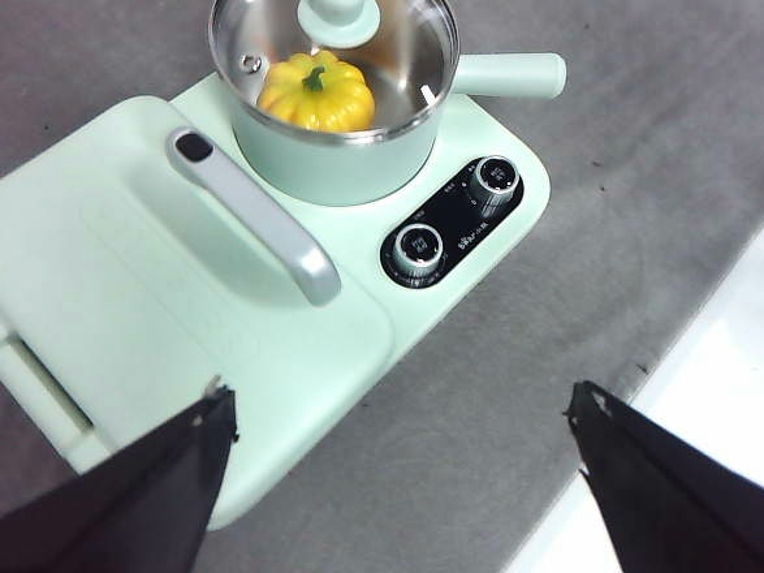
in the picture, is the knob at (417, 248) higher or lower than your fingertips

Higher

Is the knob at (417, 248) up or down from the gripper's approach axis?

Down

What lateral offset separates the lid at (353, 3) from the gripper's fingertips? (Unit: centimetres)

3.1cm left

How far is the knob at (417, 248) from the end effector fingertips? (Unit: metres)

0.283m

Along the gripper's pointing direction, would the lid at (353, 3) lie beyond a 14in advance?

No

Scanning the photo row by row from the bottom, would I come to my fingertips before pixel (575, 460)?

No

